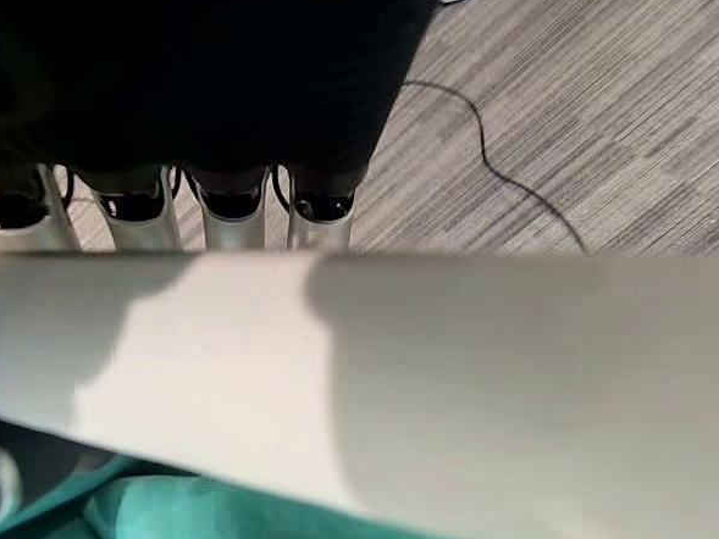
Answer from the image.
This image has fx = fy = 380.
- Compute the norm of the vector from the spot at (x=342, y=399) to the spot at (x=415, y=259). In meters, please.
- Straight line: 0.025 meters.
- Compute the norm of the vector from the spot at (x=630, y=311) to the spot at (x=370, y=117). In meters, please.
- Straight line: 0.046 meters.
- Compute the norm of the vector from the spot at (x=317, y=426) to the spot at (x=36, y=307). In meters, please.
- Straight line: 0.055 meters.
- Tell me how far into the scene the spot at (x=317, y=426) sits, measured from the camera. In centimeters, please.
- 5.3 centimeters or so.
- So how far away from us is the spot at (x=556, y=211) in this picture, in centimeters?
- Depth: 57.3 centimeters.
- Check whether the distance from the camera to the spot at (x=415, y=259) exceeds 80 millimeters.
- no
